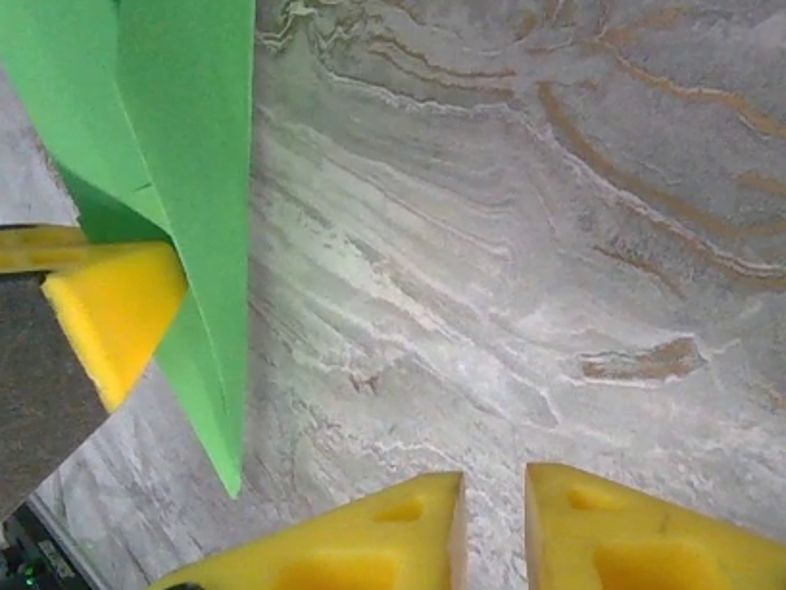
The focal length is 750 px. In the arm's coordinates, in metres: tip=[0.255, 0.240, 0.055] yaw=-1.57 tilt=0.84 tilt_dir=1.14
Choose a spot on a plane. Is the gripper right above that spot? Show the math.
Plane: pixel (160, 8)
Where the gripper would land: (674, 414)
Gap right in the picture ≈ -0.124 m
Gap up in the picture ≈ 0.076 m
Picture right, in the arm's axes = (cos(yaw), sin(yaw)) = (cos(-1.57), sin(-1.57)) = (0.001, -1.000)
Picture up, in the arm's axes = (-sin(yaw), cos(yaw)) = (1.000, 0.001)
Move = gap right × picture right + gap up × picture up = -0.124 × (0.001, -1.000) + 0.076 × (1.000, 0.001) = (0.076, 0.124) m
New position = tip + move = (0.255, 0.240) + (0.076, 0.124) = (0.331, 0.364) m
Length of the move = √(0.076² + 0.124²) = 0.145 m
Lined up (within 0.02 m)? 0.145 ≥ 0.02, so no
